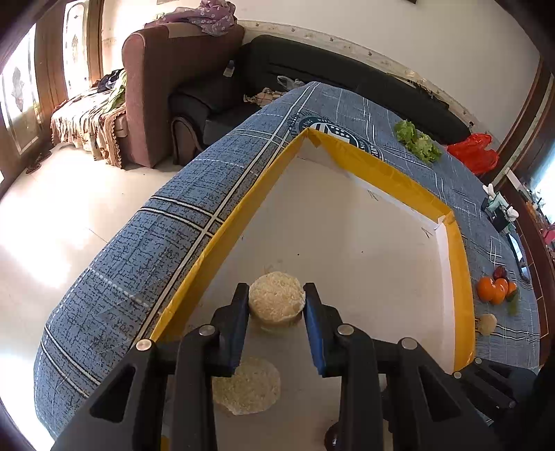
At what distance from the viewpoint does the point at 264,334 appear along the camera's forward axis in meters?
0.13

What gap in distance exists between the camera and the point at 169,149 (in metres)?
1.20

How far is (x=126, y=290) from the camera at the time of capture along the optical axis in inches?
4.46

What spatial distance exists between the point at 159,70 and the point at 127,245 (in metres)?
1.13

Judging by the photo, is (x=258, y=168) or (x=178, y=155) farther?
(x=178, y=155)

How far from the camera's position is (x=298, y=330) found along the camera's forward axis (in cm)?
13.5

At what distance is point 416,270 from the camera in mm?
192

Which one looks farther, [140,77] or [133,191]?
[133,191]

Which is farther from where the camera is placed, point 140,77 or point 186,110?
point 186,110

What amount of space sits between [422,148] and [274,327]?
520mm

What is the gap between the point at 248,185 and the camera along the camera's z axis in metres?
0.20

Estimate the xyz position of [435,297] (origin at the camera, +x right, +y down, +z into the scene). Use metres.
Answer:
(0.172, 0.069, 0.177)

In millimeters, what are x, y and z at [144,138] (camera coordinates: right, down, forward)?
(-769, -552, 982)

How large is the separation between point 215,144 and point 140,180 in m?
1.22

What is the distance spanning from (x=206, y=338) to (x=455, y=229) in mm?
285

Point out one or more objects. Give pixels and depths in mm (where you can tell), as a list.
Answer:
- red bag (473,156)
- pale rough round fruit (275,301): 103 mm
- yellow-rimmed tray (457,277): 168 mm
- dark fruit (500,272)
- blue checked tablecloth (138,263): 128 mm

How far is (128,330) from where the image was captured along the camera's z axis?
0.329 feet

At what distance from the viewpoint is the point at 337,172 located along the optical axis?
248 mm
